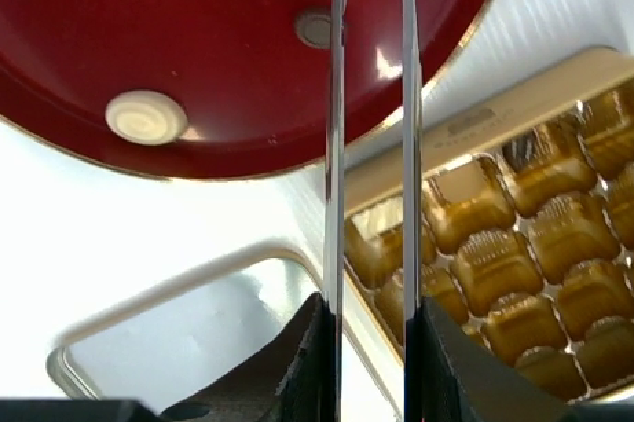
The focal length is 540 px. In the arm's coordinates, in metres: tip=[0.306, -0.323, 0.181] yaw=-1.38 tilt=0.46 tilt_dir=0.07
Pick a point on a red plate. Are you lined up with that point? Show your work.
Red plate: pixel (74, 6)
Where the gripper would land: (354, 151)
Gap right in the picture ≈ -0.134 m
Gap up in the picture ≈ 0.074 m
Picture right, in the arm's axes = (cos(yaw), sin(yaw)) = (cos(-1.38), sin(-1.38)) = (0.190, -0.982)
Picture up, in the arm's axes = (-sin(yaw), cos(yaw)) = (0.982, 0.190)
Move = gap right × picture right + gap up × picture up = -0.134 × (0.190, -0.982) + 0.074 × (0.982, 0.190) = (0.047, 0.146) m
Target = tip + move = (0.306, -0.323) + (0.047, 0.146) = (0.353, -0.177) m
Length of the move = √(0.047² + 0.146²) = 0.153 m
Lined up (within 0.02 m)? 0.153 ≥ 0.02, so no
